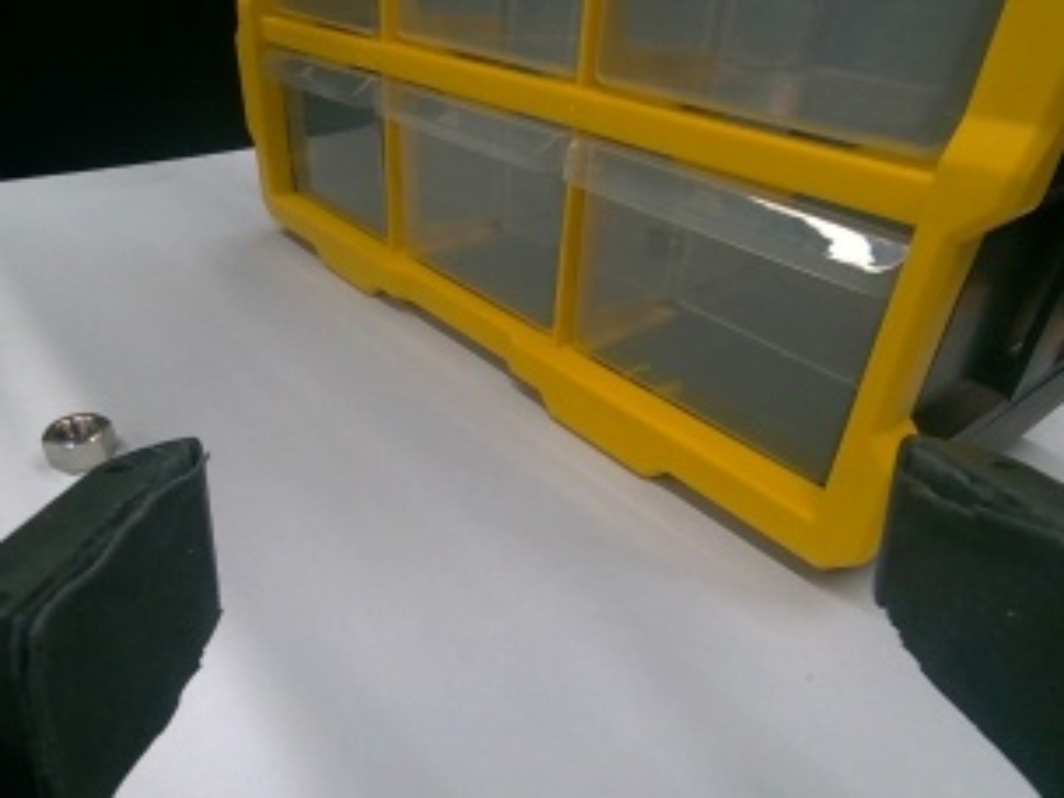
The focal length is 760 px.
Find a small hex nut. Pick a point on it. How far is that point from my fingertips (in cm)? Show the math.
Where the fingertips would meet: at (534, 478), depth: about 11.2 cm
Small hex nut: at (82, 442), depth: about 26.5 cm
Ahead = object depth - fingertip depth = 26.5 - 11.2 = 15.3 cm
Right of the fingertips: about -14.6 cm
Down from the fingertips: about -0.1 cm
Straight-line distance = sqrt(ahead^2 + right^2 + down^2) = sqrt(15.3^2 + (-14.6)^2 + (-0.1)^2) = 21.1 cm
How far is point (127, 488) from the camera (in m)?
0.079
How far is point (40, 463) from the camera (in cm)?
27.3
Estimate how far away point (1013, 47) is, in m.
0.150
